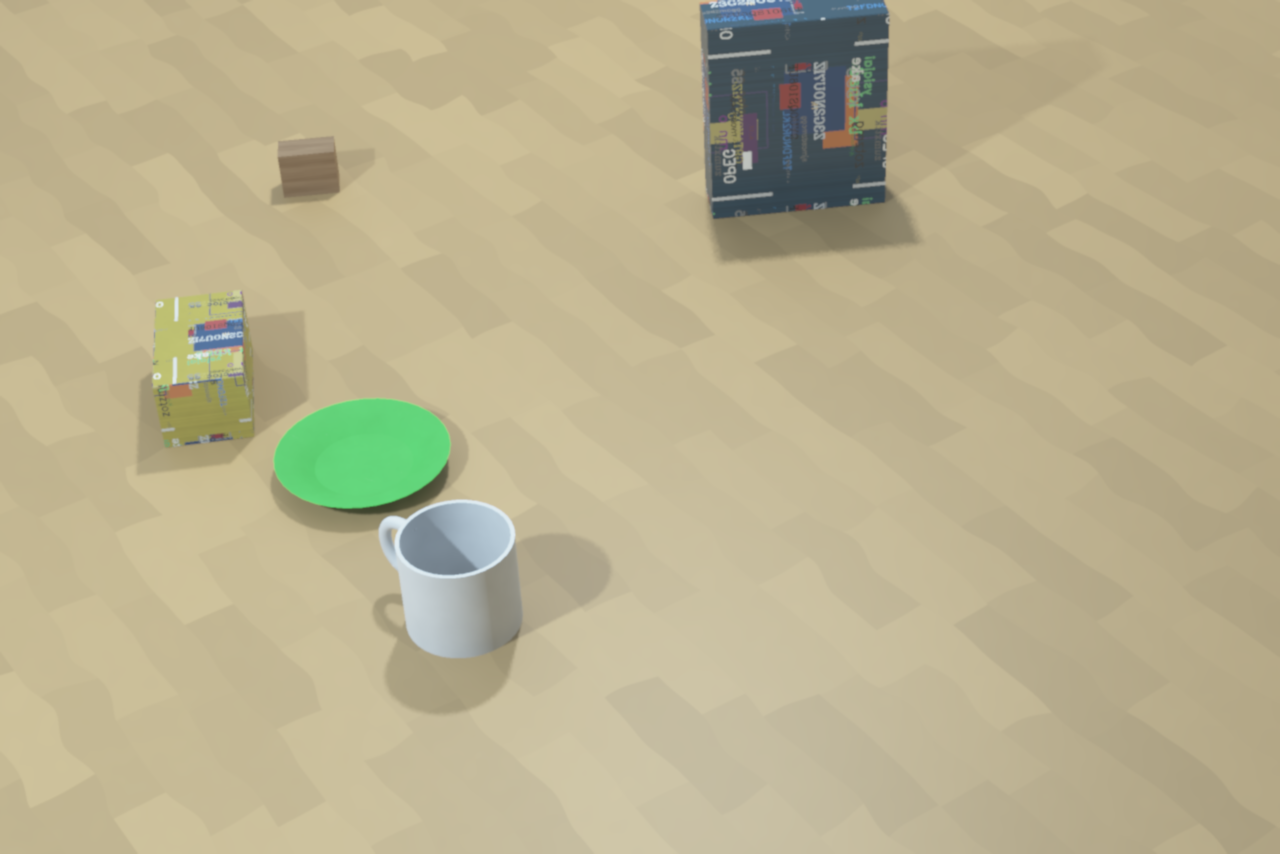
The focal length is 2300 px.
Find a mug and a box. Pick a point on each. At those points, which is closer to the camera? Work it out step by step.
Mug: at (462, 600), depth ≈ 172.0 cm
Box: at (794, 104), depth ≈ 216.1 cm
Comparison: 172.0 < 216.1
Closer: mug
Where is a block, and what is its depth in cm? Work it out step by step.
Position in the image: (308, 166)
Edge pixels: (279, 169), (337, 164)
Apparent size = √((337 - 279)² + (169 - 164)²) = 58 px
Actual size ≈ 5.7 cm
Depth = focal length × actual size / apparent size = 2300 × 5.7 / 58 = 226.0 cm
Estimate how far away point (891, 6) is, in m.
2.559
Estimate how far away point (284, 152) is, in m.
2.274
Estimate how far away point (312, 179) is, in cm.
228.7
